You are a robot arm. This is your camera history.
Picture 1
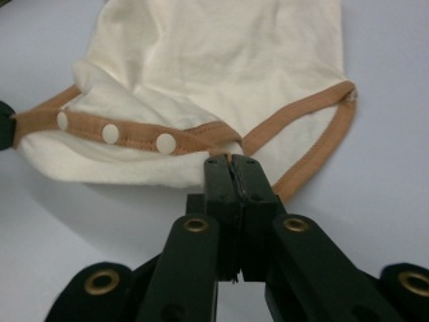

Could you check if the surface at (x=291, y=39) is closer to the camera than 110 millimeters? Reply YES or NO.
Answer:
NO
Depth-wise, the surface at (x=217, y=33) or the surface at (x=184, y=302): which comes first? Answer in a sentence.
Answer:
In this photo, of the surface at (x=217, y=33) and the surface at (x=184, y=302), the one closer to the camera is the surface at (x=184, y=302).
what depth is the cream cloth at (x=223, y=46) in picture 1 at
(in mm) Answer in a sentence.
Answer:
The cream cloth at (x=223, y=46) in picture 1 sits 215 millimeters from the camera.
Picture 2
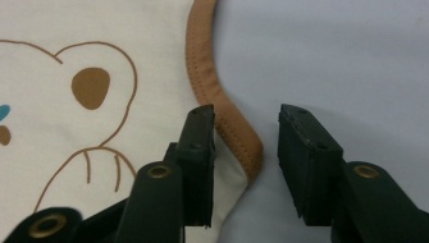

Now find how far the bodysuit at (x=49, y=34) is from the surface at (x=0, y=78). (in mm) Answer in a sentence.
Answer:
The direct distance between the surface at (x=0, y=78) and the bodysuit at (x=49, y=34) works out to 34 millimeters.
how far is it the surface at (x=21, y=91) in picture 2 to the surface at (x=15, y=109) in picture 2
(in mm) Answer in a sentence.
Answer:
The distance from the surface at (x=21, y=91) in picture 2 to the surface at (x=15, y=109) in picture 2 is 10 millimeters.
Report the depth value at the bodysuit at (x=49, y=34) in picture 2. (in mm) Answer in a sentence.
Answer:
From the lens, the bodysuit at (x=49, y=34) in picture 2 is about 153 millimeters away.
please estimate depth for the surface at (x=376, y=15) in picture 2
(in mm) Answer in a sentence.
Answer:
The estimated depth of the surface at (x=376, y=15) in picture 2 from the camera is 116 millimeters.
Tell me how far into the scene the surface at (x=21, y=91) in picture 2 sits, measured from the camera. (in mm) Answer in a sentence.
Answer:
From where the picture was taken, the surface at (x=21, y=91) in picture 2 is about 146 millimeters away.
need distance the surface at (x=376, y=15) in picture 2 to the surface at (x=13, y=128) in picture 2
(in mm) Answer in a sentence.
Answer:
The surface at (x=376, y=15) in picture 2 and the surface at (x=13, y=128) in picture 2 are 178 millimeters apart.
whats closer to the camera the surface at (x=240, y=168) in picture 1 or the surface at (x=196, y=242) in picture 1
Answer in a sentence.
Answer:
Looking at the surface at (x=240, y=168) in picture 1 and the surface at (x=196, y=242) in picture 1, the camera sits closer to the surface at (x=196, y=242) in picture 1.
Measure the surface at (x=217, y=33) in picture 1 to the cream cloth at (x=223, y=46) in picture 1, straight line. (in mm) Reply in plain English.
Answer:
Straight-line distance, the surface at (x=217, y=33) in picture 1 to the cream cloth at (x=223, y=46) in picture 1: 14 millimeters.
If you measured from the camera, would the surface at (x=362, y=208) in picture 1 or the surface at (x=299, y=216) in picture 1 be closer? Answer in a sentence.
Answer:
Looking at the surface at (x=362, y=208) in picture 1 and the surface at (x=299, y=216) in picture 1, the camera sits closer to the surface at (x=299, y=216) in picture 1.
